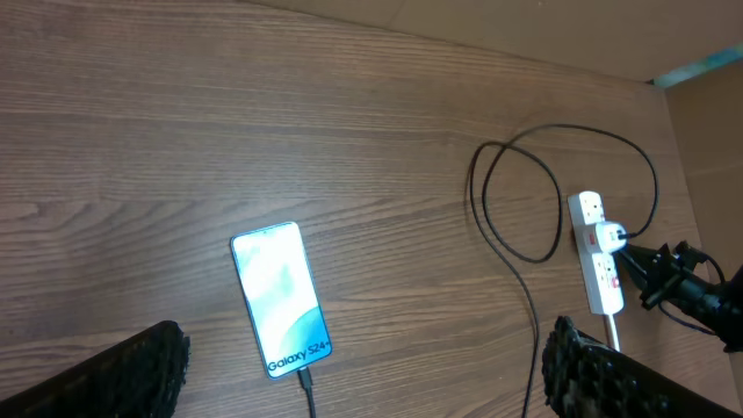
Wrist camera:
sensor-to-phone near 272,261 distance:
41.8 centimetres
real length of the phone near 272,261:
15.7 centimetres
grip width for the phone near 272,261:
7.2 centimetres
